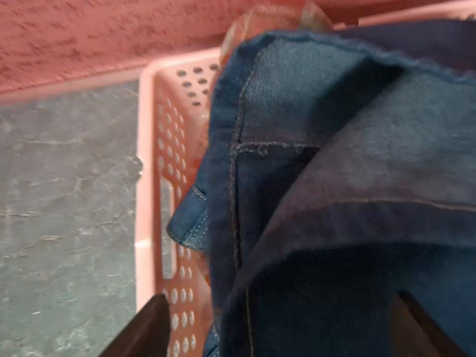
Operator: If you kept only the pixel columns with index above width / 2, would the denim at (459, 162) still be visible?
A) yes B) no
Robot: A
Operator: From the camera's view, which side of the denim at (459, 162), left or right, is farther from the gripper?
A) right B) left
Robot: A
